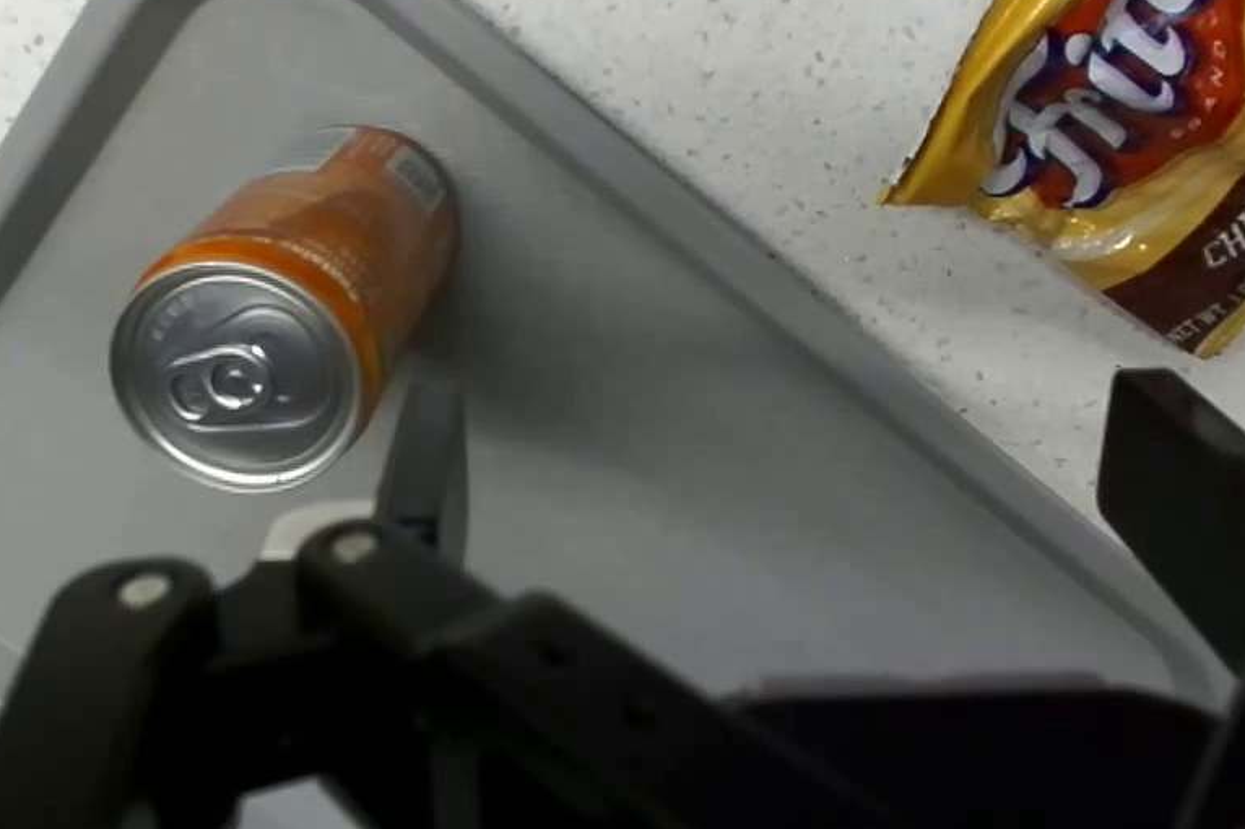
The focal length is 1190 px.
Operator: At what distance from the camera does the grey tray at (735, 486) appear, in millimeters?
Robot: 350 mm.
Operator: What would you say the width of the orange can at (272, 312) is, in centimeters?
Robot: 4.9 cm.
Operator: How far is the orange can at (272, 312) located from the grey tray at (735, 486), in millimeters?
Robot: 167 mm.
